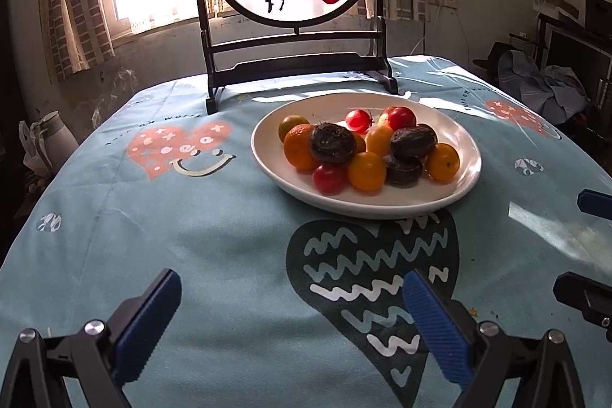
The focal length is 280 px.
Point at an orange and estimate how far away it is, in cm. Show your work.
Position in the image: (367, 167)
Edge pixels: (366, 151), (366, 191)
Size in the image = 191 - 151 = 40 px
Physical size ~ 3.5 cm
Distance = focal length * physical size / size in the image = 280 * 3.5 / 40 = 24.5 cm
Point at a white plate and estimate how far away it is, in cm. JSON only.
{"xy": [392, 197], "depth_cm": 24.2}
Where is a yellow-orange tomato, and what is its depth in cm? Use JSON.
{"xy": [444, 161], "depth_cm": 23.3}
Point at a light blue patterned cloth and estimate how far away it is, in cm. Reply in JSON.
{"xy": [292, 361], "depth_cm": 14.6}
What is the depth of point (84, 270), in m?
0.20
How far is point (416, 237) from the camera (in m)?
0.21
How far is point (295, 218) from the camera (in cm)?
23.4
